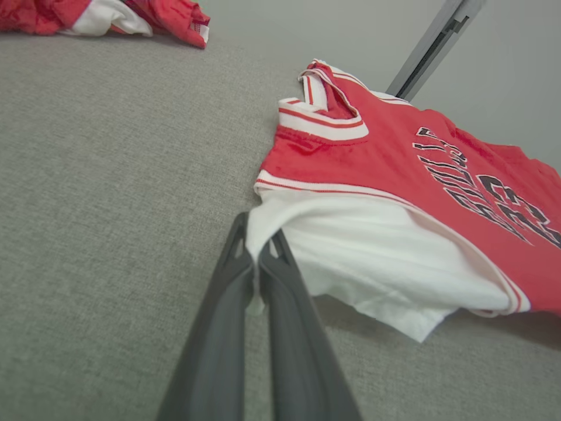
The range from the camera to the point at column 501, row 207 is 26.8 cm.
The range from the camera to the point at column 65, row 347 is 10.1 cm.
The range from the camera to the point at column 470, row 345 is 16.8 cm.
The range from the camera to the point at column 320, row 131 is 22.5 cm.
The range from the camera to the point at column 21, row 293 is 10.5 cm.
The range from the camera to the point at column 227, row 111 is 22.6 cm.
